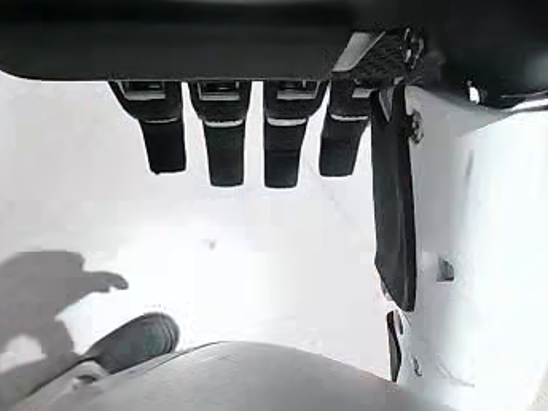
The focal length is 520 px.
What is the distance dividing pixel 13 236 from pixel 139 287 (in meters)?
0.163

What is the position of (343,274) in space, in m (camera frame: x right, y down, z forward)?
(0.103, 0.104, 0.769)

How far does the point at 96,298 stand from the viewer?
0.644 metres

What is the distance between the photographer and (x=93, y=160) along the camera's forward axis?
649 mm

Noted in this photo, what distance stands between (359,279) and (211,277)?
0.750ft

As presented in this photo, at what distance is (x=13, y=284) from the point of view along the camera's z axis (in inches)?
24.05

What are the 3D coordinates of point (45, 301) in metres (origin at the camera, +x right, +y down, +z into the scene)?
(-0.280, 0.119, 0.623)

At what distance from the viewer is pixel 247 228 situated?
719mm

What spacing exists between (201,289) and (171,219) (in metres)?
0.103

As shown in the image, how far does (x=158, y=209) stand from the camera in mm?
677

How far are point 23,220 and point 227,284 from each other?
10.63 inches

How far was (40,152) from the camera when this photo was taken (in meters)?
0.629

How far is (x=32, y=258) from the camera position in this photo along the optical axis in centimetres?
62.0

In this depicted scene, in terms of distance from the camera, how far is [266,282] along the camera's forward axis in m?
0.725

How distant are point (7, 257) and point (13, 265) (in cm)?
1.2

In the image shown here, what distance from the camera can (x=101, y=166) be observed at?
2.141ft

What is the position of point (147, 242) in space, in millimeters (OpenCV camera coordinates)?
(-166, 50, 670)
